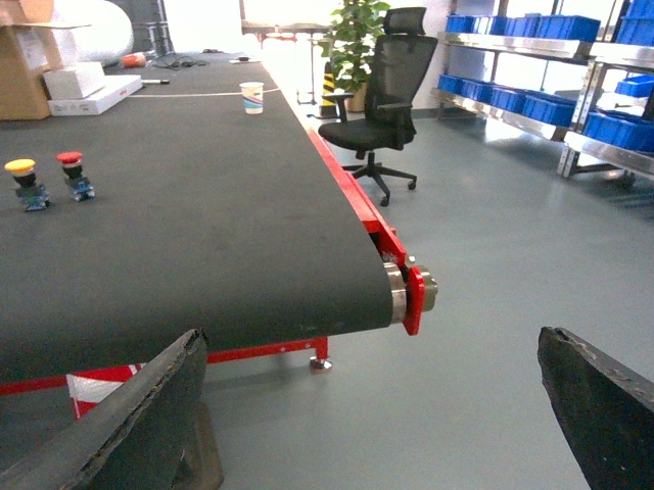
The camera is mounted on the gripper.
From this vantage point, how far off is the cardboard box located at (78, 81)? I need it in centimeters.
124.8
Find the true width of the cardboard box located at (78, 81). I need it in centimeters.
9.9
